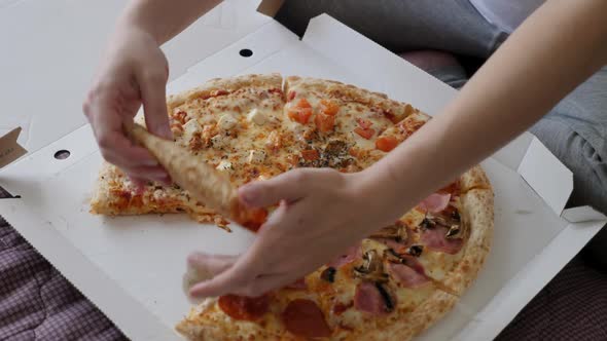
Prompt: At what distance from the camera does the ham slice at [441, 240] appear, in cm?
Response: 91.2

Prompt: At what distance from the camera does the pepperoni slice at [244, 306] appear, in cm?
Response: 84.2

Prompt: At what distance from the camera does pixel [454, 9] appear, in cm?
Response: 111.2

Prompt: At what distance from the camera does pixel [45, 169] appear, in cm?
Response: 98.9

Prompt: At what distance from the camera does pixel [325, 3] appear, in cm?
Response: 117.4

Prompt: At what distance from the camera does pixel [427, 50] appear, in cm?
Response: 115.3

